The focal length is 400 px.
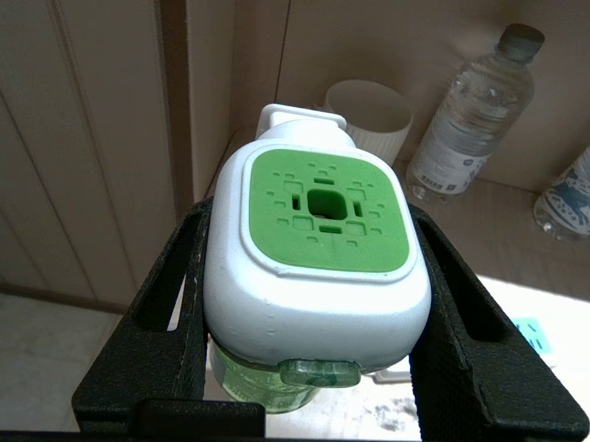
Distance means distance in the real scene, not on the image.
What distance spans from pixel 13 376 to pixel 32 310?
0.570 feet

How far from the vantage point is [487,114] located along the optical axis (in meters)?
0.39

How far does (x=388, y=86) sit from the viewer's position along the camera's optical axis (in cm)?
46.2

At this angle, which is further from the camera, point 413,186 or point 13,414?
point 13,414

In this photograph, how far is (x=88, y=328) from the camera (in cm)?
103.6

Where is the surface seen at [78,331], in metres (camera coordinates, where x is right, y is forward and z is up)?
(-0.579, 1.026, -0.298)

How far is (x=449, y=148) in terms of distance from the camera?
0.42 metres

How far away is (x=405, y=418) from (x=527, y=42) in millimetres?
334

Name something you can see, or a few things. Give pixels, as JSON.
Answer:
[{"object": "translucent green bottle", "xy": [271, 384]}]

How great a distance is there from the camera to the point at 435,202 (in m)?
0.49

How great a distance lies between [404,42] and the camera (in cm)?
42.3

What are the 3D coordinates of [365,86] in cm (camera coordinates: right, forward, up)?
(7.9, 45.2, 15.2)

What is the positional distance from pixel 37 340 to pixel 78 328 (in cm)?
10.2

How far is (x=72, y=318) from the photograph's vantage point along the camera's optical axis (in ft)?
3.43

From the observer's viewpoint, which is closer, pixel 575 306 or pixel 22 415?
pixel 575 306

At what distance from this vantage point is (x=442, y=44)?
0.42 metres

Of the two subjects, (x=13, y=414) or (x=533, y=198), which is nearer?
(x=533, y=198)

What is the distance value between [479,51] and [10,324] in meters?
1.21
